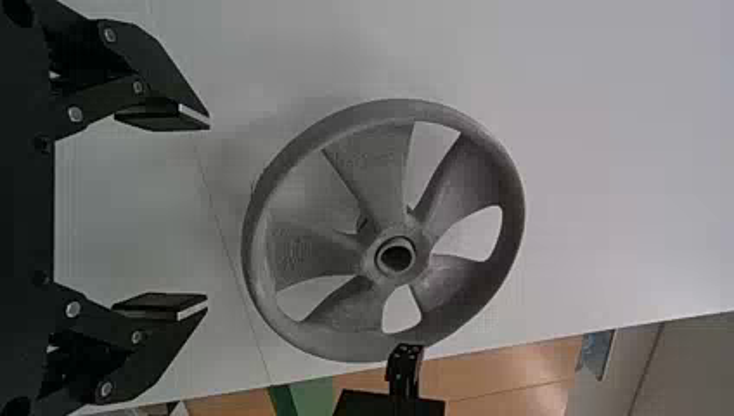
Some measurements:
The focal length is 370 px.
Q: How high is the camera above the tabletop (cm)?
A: Approx. 41.1 centimeters.
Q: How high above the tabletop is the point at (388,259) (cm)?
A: Approx. 11.0 centimeters.
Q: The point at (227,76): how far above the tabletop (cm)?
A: Approx. 0.0 centimeters.
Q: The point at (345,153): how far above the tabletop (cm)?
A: Approx. 10.4 centimeters.
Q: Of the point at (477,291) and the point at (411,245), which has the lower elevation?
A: The point at (477,291).
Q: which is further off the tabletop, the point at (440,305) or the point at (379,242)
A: The point at (379,242).
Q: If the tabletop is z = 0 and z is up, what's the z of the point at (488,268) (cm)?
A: Approx. 7.4 centimeters.
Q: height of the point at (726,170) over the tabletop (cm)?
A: Approx. 0.0 centimeters.
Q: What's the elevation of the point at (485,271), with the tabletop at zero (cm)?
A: Approx. 7.3 centimeters.
